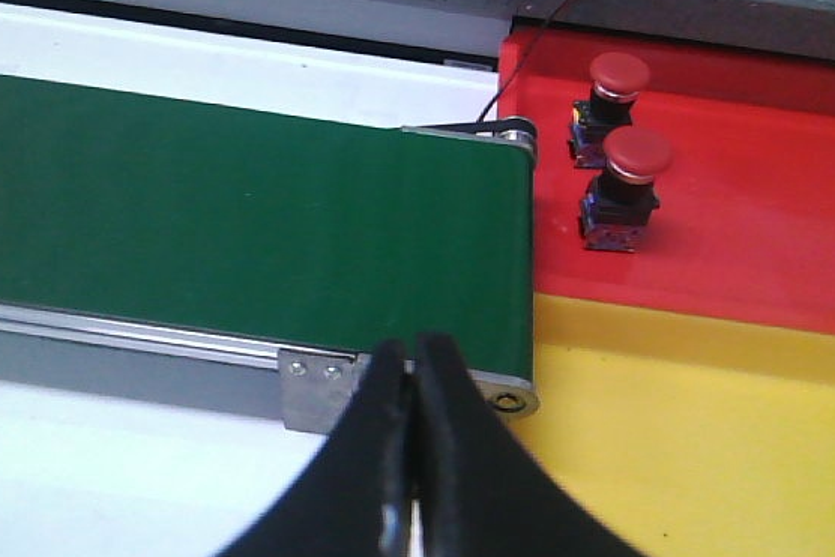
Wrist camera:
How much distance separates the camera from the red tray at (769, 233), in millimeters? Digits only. 481
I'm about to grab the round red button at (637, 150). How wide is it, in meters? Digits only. 0.036
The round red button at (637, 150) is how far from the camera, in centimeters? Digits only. 41.4
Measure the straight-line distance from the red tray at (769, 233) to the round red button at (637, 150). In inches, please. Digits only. 5.3
